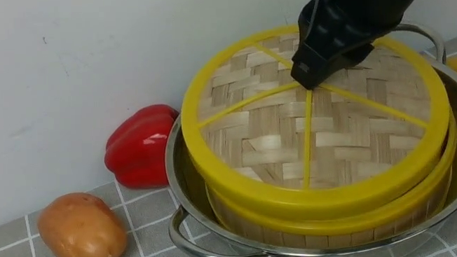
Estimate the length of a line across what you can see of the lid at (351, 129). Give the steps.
Real size ≈ 21.3 cm
Edges: (182, 108), (444, 141)
Size in the image = √((444 - 182)² + (141 - 108)²) = 264 px
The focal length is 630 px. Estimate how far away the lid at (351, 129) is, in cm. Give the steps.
Distance from the camera = focal length × real size / size in the image = 630 × 21.3 / 264 = 50.8 cm
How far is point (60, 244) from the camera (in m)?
0.539
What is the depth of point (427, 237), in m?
0.492
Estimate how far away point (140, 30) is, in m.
0.561
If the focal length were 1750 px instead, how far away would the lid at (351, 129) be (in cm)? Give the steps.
Distance from the camera = focal length × real size / size in the image = 1750 × 21.3 / 264 = 141.2 cm
